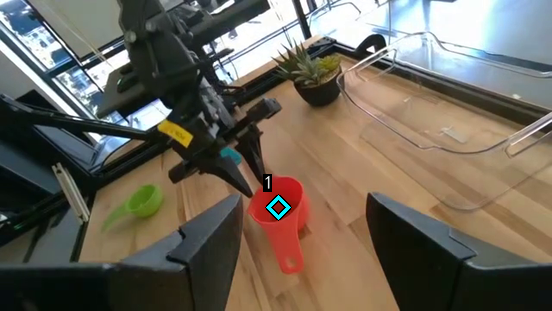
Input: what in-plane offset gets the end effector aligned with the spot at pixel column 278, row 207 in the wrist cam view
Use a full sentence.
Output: For a straight-on approach to the spot at pixel column 278, row 207, shift the end effector 1.6 cm left and 15.9 cm down.
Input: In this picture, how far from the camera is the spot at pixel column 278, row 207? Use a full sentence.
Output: In this image, the depth of the spot at pixel column 278, row 207 is roughly 41.1 cm.
